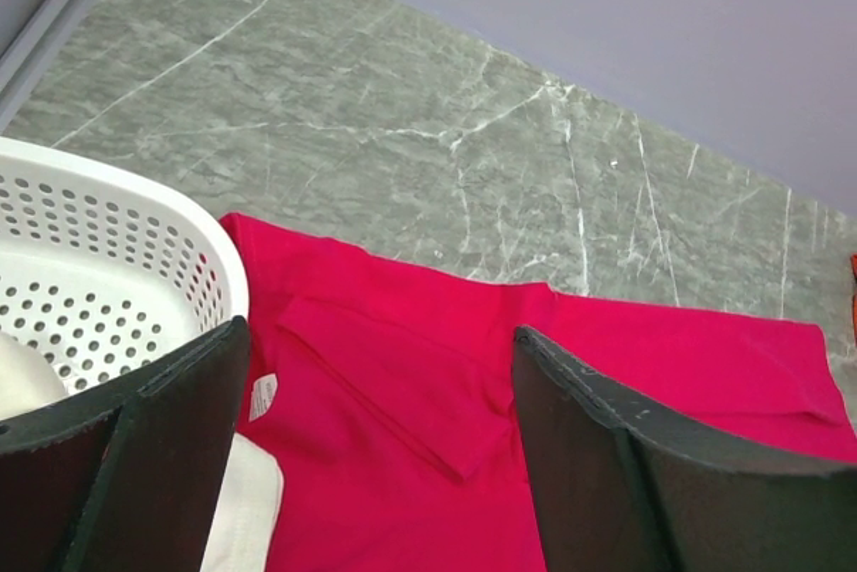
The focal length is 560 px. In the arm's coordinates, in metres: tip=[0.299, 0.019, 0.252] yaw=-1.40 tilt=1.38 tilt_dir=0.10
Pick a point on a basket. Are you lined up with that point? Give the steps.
Basket: at (92, 239)
Spot straight below the gripper: (254, 460)
Offset right in the image ≈ -0.118 m
Offset up in the image ≈ 0.117 m
Image right, in the arm's axes = (cos(yaw), sin(yaw)) = (cos(-1.40), sin(-1.40)) = (0.170, -0.985)
Image up, in the arm's axes = (-sin(yaw), cos(yaw)) = (0.985, 0.170)
Move = offset right × image right + offset up × image up = -0.118 × (0.170, -0.985) + 0.117 × (0.985, 0.170) = (0.095, 0.136) m
Goal = tip + move = (0.299, 0.019) + (0.095, 0.136) = (0.394, 0.155) m
Distance to move = √(0.095² + 0.136²) = 0.166 m
Lined up (within 0.02 m)? 0.166 ≥ 0.02, so no
